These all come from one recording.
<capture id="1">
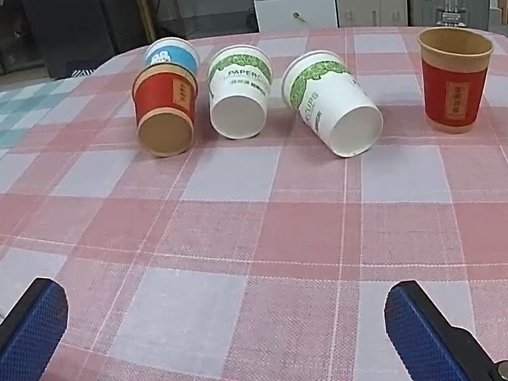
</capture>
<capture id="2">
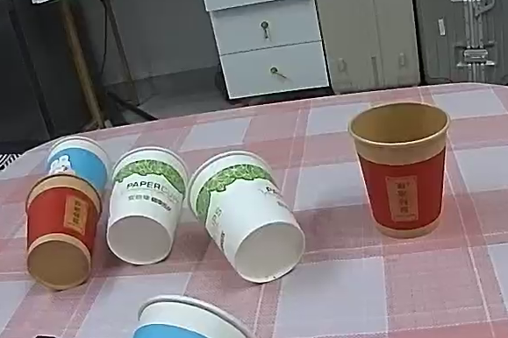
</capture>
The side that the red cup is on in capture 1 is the left.
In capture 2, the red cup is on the right.
